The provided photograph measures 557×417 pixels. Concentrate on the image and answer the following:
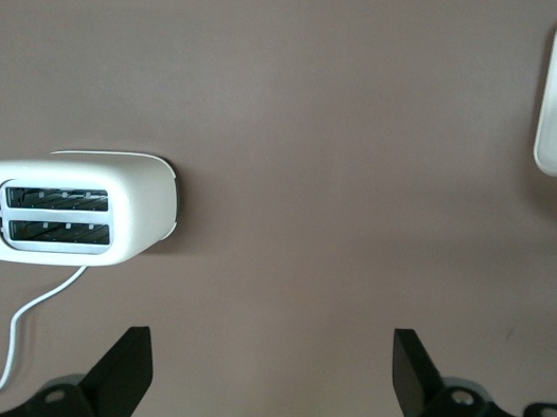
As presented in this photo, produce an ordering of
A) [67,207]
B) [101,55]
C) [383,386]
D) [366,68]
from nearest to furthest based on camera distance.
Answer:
[67,207] → [366,68] → [101,55] → [383,386]

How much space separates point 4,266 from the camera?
2.318 ft

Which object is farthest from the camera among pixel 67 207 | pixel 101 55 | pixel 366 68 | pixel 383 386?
pixel 383 386

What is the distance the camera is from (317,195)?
24.79 inches

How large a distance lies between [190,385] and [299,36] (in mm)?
595

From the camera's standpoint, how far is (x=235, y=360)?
69.5 cm

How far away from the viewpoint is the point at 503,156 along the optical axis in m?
0.589

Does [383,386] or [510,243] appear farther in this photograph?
[383,386]

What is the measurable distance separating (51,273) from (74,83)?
12.38 inches

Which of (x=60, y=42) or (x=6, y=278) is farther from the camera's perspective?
(x=6, y=278)

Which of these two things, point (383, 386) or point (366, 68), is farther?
point (383, 386)

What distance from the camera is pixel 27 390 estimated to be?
0.748 m

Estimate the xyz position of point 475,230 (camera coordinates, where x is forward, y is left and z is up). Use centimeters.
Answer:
(61.3, -30.2, -3.3)

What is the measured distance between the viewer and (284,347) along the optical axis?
26.84 inches

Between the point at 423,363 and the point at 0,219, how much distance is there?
562 millimetres

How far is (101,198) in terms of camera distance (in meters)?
0.539

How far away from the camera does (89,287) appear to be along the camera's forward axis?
0.699m

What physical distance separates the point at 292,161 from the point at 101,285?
1.248ft

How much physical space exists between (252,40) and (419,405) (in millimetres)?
574

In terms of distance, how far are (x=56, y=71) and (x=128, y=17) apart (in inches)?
5.57

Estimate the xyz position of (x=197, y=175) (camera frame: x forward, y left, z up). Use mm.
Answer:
(644, 125, 52)

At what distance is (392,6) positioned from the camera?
568mm

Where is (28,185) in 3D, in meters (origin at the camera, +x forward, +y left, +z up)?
(0.513, 0.306, 0.028)
